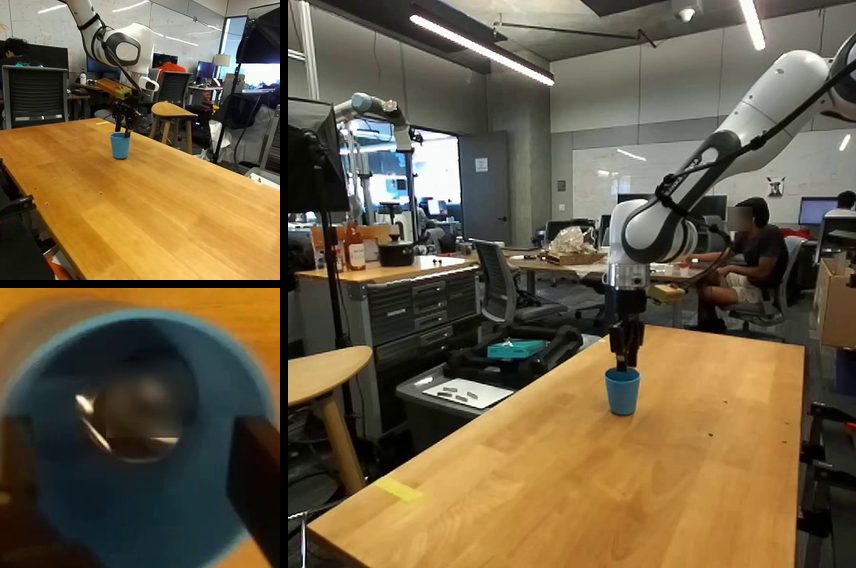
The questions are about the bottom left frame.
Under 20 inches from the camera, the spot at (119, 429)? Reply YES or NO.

YES

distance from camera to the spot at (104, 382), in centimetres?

Estimated at 24.2 centimetres.

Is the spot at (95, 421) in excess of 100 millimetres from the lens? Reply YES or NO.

YES

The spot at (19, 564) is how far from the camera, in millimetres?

Around 98 millimetres.

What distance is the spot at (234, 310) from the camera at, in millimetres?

The depth is 266 millimetres.

